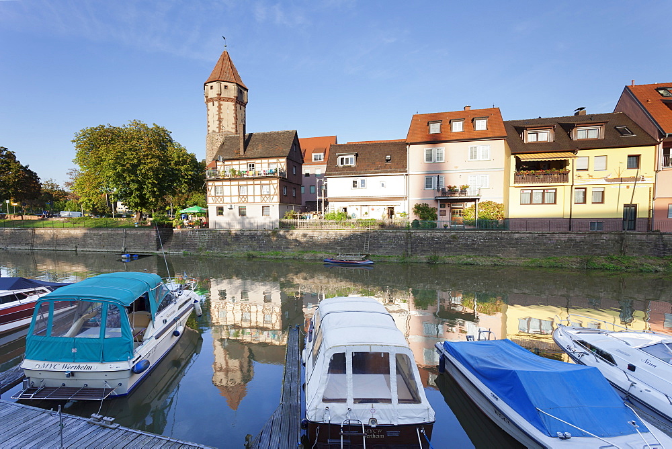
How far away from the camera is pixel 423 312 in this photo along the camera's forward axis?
50.9ft

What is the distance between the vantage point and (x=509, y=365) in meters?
7.04

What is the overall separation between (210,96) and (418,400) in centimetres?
4983

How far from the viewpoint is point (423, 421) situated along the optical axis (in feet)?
18.1

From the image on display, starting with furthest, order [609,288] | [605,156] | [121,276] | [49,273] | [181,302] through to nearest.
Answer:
[605,156]
[49,273]
[609,288]
[181,302]
[121,276]

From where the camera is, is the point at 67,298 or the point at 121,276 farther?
the point at 121,276

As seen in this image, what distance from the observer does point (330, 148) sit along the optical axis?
4194cm

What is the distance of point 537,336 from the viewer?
12281mm

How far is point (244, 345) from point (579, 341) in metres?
10.7

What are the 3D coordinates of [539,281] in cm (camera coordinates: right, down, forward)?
(1362, 379, 2170)

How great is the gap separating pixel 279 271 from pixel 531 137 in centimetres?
2909

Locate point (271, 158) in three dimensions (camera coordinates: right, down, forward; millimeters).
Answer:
(-8025, -8277, 40625)

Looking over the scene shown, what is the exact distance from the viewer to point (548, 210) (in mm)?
31812

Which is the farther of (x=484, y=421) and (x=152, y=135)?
(x=152, y=135)

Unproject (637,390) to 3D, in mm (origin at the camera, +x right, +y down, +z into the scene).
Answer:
(6780, 3726, 7309)

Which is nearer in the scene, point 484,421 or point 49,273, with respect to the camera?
point 484,421

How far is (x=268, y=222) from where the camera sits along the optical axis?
36500 millimetres

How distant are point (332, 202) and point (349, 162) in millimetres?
5339

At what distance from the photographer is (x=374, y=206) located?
37.8 m

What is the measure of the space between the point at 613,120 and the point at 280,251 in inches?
1446

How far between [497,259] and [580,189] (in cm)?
1208

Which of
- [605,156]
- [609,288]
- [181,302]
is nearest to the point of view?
[181,302]

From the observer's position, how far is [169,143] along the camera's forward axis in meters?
46.8
